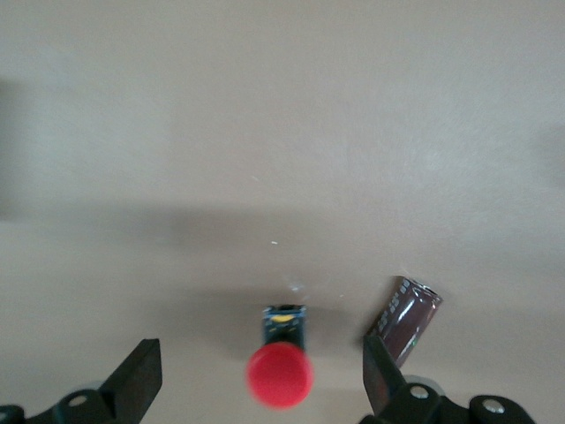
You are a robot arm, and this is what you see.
What's the z-distance of the red button from the camera?
That's 19.4 centimeters.
am I lined up on the red button to within 1 centimeter
Return a boolean.
False
